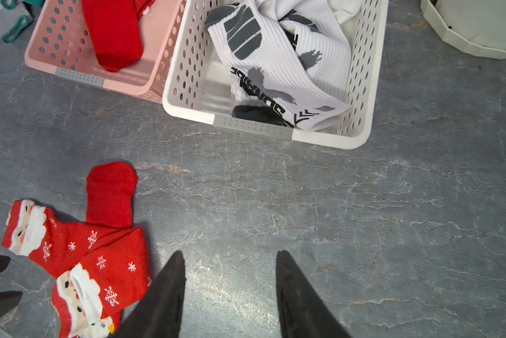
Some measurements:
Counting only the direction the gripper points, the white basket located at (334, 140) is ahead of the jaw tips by eleven centimetres.
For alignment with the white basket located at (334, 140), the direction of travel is right.
